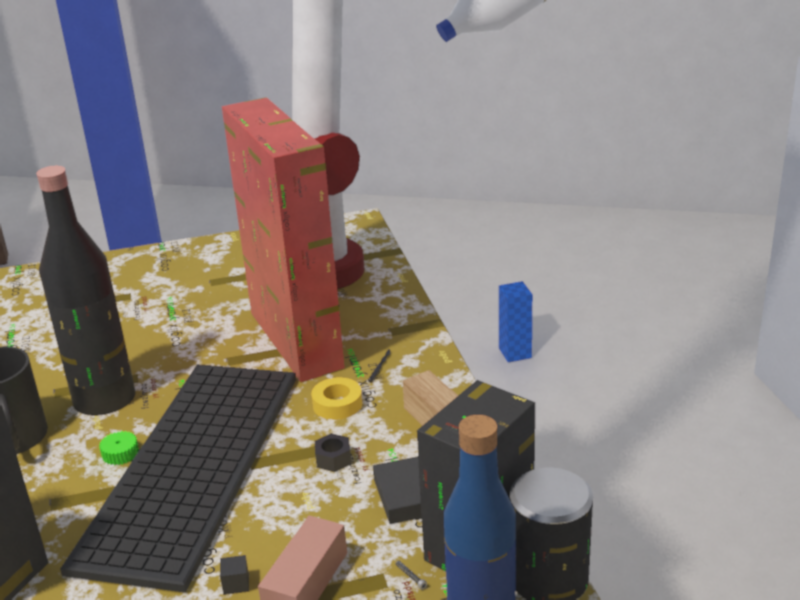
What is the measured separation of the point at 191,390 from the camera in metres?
1.289

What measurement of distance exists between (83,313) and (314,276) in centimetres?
26.5

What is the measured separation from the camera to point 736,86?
130.82 inches

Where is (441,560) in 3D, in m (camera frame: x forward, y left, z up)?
(1.030, -0.040, -0.250)

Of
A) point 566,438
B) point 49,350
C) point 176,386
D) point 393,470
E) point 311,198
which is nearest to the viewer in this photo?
point 393,470

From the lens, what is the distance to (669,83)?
11.040 feet

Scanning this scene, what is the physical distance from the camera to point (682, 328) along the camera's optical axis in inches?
116.36

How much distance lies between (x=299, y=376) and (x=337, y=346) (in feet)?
0.195

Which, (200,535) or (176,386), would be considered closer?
(200,535)

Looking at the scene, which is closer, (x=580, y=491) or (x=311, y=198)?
(x=580, y=491)

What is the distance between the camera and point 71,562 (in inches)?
41.42

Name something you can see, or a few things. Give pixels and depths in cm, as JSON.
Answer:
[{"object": "bolt", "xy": [414, 577], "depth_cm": 102.0}]

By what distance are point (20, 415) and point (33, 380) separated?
42mm

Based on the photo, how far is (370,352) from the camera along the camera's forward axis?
1.372 metres

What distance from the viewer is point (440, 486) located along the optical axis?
0.981 m

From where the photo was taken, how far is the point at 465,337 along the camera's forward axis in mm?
2973

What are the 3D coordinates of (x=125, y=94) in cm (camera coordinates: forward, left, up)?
(264.7, 67.7, 50.7)

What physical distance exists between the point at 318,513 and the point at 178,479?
0.158 m
